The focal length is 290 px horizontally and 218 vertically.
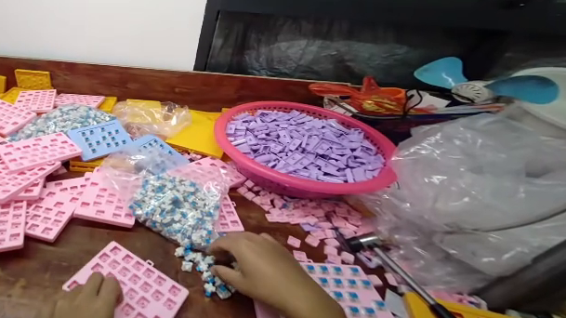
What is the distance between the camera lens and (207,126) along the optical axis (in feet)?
2.415

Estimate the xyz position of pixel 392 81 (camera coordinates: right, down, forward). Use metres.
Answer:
(0.311, -0.312, 1.041)

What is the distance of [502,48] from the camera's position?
1068 mm

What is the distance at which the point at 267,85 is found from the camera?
0.816 m

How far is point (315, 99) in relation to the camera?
3.141 ft

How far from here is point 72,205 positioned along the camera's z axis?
0.463 meters

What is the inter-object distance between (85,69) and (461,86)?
0.981 meters

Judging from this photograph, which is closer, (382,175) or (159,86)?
(382,175)

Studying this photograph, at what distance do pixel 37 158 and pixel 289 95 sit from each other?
0.670 meters

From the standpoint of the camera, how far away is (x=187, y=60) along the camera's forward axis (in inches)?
36.39

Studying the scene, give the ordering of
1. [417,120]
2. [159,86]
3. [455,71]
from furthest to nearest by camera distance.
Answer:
[455,71]
[417,120]
[159,86]

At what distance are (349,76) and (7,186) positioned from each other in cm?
101.2

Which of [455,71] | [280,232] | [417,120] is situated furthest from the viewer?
[455,71]

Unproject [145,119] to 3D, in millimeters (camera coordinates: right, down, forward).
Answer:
(-314, -109, 680)

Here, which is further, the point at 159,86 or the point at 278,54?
the point at 278,54

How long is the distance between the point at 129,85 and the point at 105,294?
64.5 centimetres

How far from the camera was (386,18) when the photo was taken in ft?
3.016

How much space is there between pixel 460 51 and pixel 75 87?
1159 millimetres

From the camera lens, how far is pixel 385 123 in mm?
837

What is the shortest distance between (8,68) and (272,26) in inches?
32.81

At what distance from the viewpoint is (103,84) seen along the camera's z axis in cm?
72.0

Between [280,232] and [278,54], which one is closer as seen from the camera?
[280,232]

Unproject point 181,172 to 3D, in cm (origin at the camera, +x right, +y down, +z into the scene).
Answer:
(-19.2, 4.6, 60.9)
